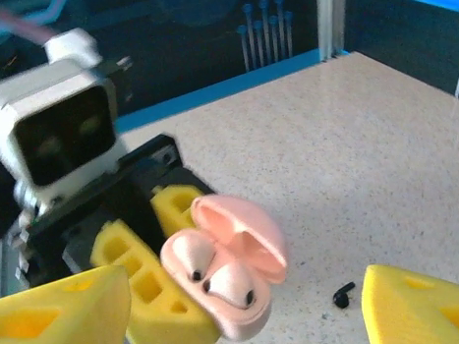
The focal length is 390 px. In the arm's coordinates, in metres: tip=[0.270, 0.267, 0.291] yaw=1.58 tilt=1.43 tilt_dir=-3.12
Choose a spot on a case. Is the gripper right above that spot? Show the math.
Case: pixel (238, 315)
Where the gripper would land: below the image
Gap right in the image ≈ -0.007 m
Gap up in the image ≈ 0.018 m
Image right, in the arm's axes = (cos(yaw), sin(yaw)) = (cos(1.58), sin(1.58)) = (-0.009, 1.000)
Image up, in the arm's axes = (-sin(yaw), cos(yaw)) = (-1.000, -0.009)
Move = gap right × image right + gap up × image up = -0.007 × (-0.009, 1.000) + 0.018 × (-1.000, -0.009) = (-0.018, -0.007) m
Goal = tip + move = (0.270, 0.267) + (-0.018, -0.007) = (0.252, 0.260) m
Distance to move = √((-0.018)² + (-0.007)²) = 0.019 m
Lined up (within 0.02 m)? 0.019 < 0.02, so yes
